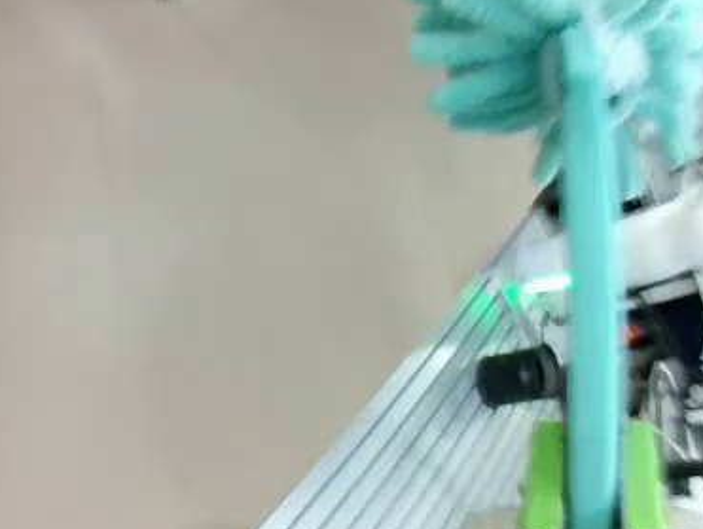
The distance between the camera and point column 65, row 497 comes out to 383 millimetres.
In camera coordinates, point column 150, row 160 has a depth of 541 millimetres.
Point column 607, row 376 has a depth from the camera of 124 millimetres.
The vector from point column 607, row 376 to point column 169, row 368 has a length of 420 millimetres.
